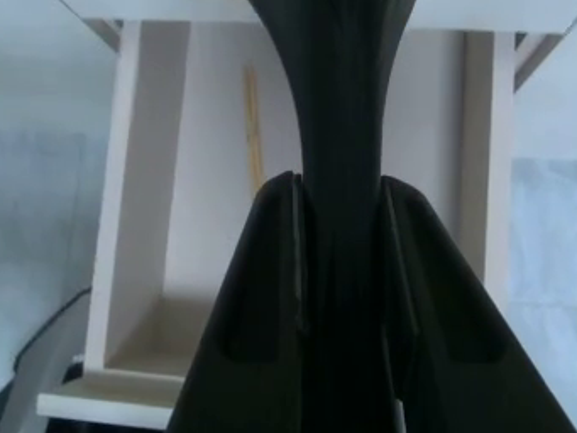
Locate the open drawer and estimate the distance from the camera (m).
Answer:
(141, 244), 0.563 m

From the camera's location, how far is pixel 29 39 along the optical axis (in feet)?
1.584

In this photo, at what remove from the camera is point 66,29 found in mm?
454

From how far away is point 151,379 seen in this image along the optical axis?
49.0cm

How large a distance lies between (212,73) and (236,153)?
98 millimetres

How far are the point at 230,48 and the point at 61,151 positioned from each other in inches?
22.26

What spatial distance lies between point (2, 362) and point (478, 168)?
982 mm

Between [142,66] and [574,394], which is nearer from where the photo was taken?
[142,66]

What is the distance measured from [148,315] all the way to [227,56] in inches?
12.22

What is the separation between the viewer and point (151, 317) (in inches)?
23.85

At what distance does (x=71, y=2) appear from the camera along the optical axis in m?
0.402

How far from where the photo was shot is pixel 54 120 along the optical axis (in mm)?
809

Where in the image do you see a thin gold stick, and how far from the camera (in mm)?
(252,126), 647 mm

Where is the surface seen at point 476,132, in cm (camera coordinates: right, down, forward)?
(18.2, -8.1, 53.0)

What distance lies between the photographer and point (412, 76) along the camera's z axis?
622mm

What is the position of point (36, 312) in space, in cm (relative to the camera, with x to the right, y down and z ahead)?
(-48.6, 18.5, 108.2)

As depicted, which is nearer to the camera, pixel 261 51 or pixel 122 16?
pixel 122 16

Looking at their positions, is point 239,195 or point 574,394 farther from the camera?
point 574,394

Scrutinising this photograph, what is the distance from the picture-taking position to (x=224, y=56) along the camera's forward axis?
654 mm
